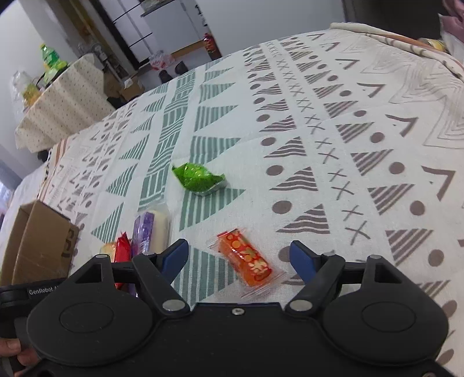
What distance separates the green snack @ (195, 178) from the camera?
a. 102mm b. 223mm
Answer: b. 223mm
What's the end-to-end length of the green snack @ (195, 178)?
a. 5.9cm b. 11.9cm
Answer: a. 5.9cm
